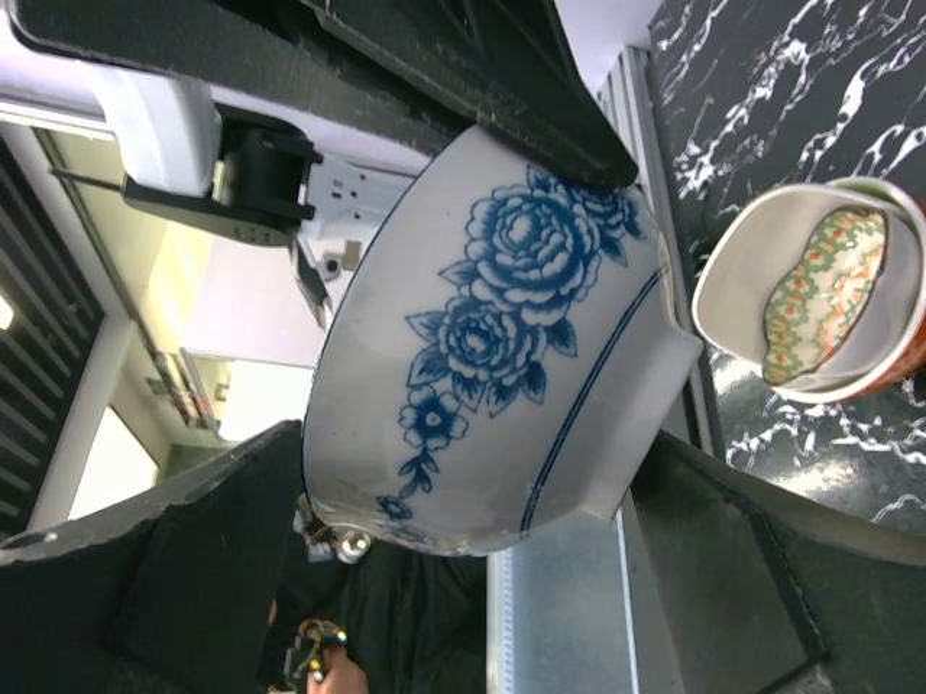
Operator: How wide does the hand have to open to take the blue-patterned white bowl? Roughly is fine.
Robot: Approximately 7 cm.
